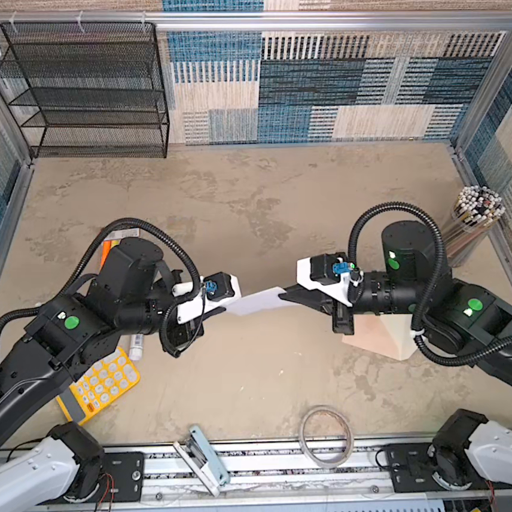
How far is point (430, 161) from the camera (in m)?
1.19
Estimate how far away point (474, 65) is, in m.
1.08
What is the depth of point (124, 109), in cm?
116.8
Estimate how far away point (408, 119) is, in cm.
121.0
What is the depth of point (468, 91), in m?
1.14
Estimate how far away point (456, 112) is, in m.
1.19
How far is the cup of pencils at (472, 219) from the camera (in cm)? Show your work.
Endpoints: (457, 251), (487, 187)
Actual size ≈ 14.5 cm
Apparent size = √((487 − 457)² + (251 − 187)²) = 71 px
Focal length ≈ 450 px
Distance = focal length × actual size / apparent size = 450 × 14.5 / 71 = 91.9 cm
